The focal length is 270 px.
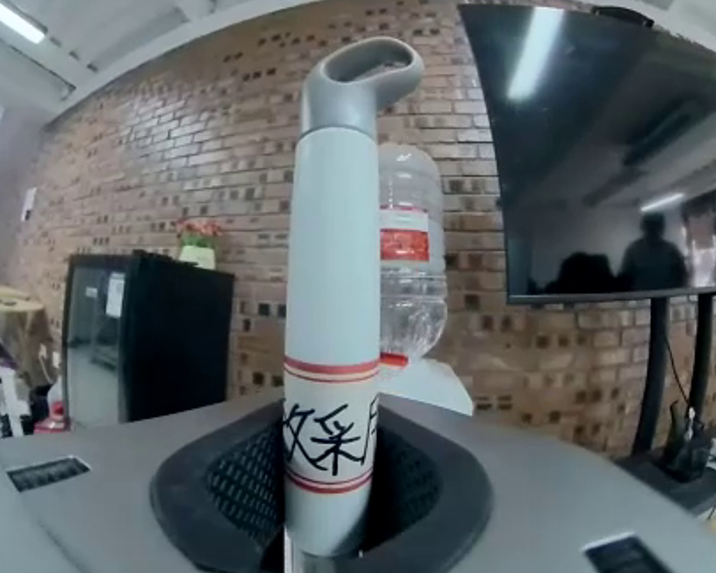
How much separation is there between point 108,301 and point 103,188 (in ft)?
3.979

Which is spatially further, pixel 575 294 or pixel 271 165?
pixel 271 165

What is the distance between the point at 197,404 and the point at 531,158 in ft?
3.521

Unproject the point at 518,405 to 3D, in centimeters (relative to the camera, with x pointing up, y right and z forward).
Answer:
(-38.6, 51.1, 78.1)

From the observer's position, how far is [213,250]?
2.956 ft

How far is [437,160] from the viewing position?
2.763 ft

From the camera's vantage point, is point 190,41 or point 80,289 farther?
point 190,41

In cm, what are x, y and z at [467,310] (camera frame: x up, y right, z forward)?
(-7.8, 33.8, 81.4)

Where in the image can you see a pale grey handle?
(335, 308)

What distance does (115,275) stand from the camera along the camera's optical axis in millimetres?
514

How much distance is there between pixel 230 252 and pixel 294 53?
97.3 cm

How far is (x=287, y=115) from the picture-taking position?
930mm

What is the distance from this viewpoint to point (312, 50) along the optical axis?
0.931m

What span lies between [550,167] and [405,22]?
1074mm

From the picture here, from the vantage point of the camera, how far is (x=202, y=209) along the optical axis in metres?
0.971

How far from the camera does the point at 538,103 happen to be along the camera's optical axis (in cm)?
42.0

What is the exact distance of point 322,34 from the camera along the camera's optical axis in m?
0.928

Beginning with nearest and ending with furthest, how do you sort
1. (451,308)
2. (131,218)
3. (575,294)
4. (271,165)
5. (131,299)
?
1. (575,294)
2. (131,299)
3. (451,308)
4. (271,165)
5. (131,218)
